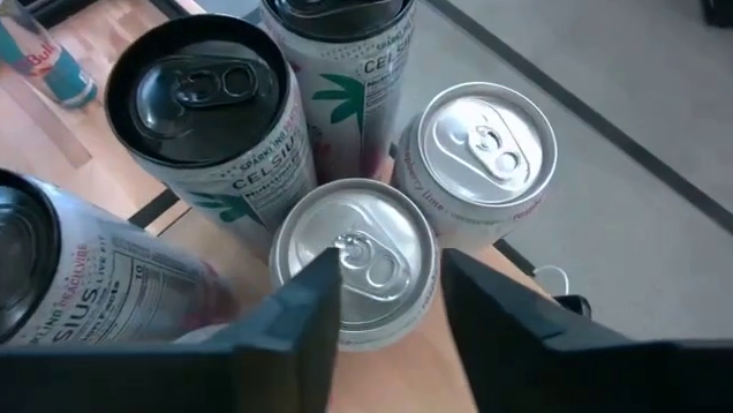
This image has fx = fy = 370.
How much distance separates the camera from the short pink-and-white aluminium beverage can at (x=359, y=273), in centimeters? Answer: about 13.0 cm
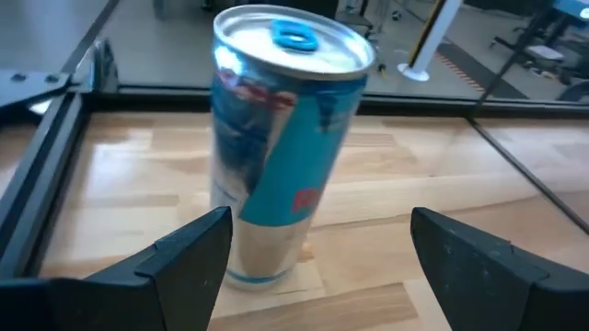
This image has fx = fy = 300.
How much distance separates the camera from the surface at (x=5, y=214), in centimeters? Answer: about 15.7 cm
